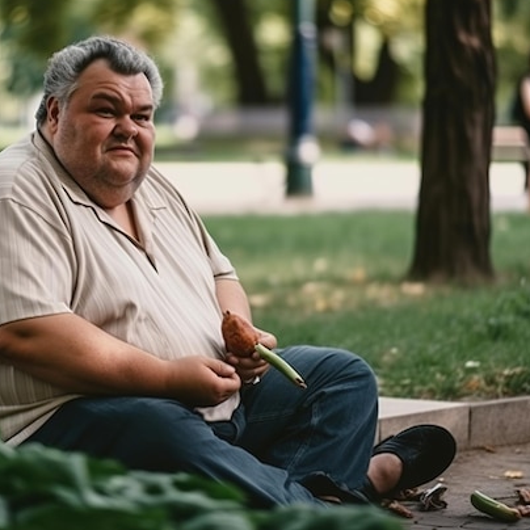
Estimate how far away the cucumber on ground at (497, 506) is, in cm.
540.6
